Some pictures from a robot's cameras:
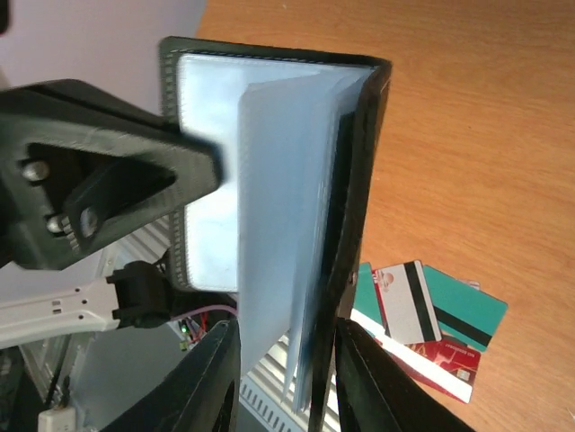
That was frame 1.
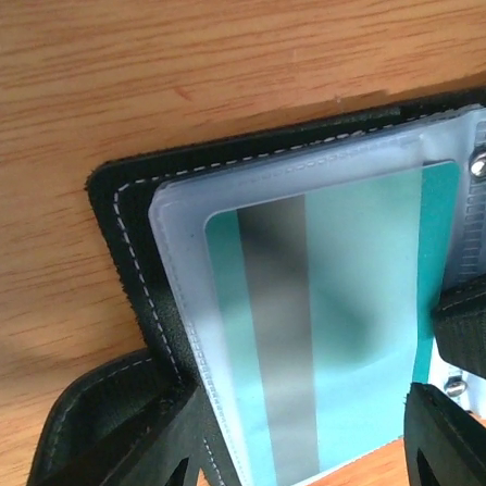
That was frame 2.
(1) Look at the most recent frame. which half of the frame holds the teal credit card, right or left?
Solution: right
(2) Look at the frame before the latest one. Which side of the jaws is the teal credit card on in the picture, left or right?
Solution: right
